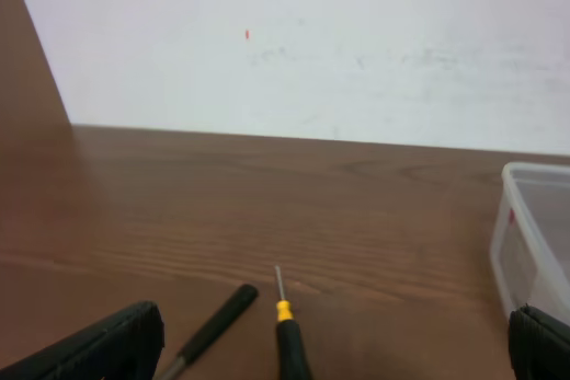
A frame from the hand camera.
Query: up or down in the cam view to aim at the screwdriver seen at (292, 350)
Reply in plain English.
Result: To point right at the screwdriver seen at (292, 350), the image-frame shift for the gripper is down.
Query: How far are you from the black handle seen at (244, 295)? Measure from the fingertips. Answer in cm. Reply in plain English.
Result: The straight-line distance between the gripper tips and the black handle seen at (244, 295) is 23.4 centimeters.
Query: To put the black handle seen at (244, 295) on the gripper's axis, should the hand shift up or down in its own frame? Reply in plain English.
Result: To aim directly at the black handle seen at (244, 295), the end effector must shift, in its own frame, down.
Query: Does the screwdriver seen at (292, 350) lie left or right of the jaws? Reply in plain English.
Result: Relative to the end effector, the screwdriver seen at (292, 350) falls on the left.
